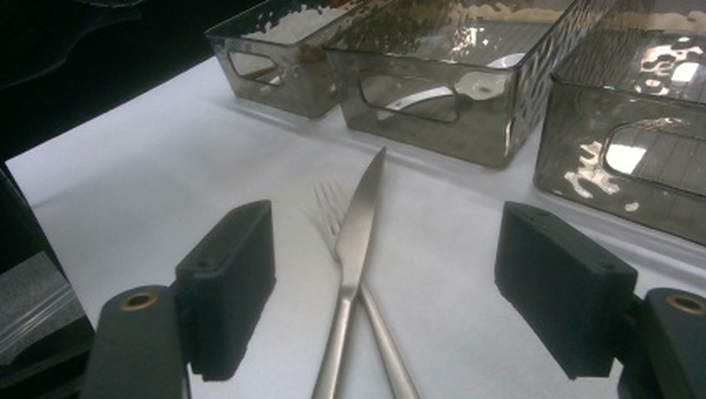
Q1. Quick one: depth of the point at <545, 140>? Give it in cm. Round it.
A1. Maybe 21 cm.

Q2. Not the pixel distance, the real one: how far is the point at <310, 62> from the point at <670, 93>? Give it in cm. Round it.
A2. approx 29 cm

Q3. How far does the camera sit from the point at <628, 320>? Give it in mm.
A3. It's roughly 66 mm from the lens.

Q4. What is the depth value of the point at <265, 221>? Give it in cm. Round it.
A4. Roughly 9 cm from the viewpoint.

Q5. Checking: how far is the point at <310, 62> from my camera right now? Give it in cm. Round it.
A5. 32 cm or so.

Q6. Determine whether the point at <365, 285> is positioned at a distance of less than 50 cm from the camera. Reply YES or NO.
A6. YES

